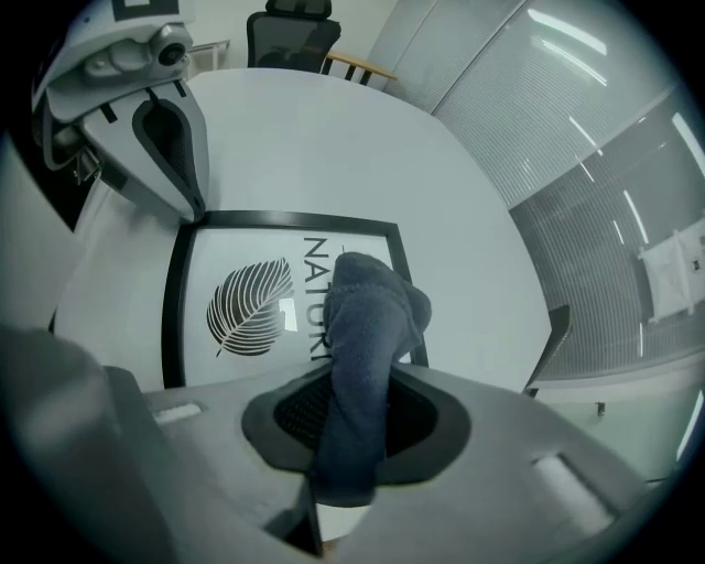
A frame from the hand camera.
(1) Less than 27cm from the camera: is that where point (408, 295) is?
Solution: yes
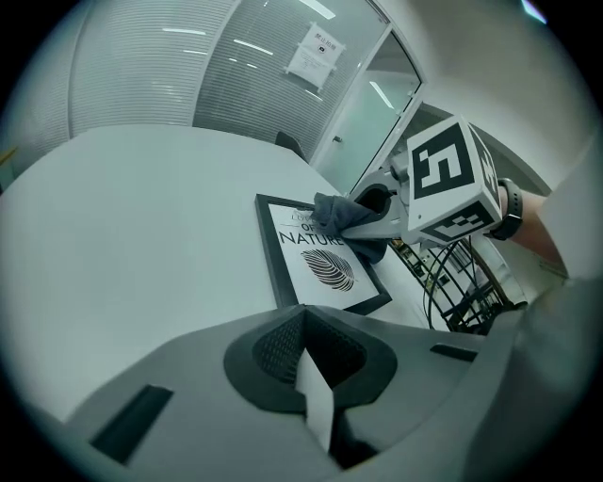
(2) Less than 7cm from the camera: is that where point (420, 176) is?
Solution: no
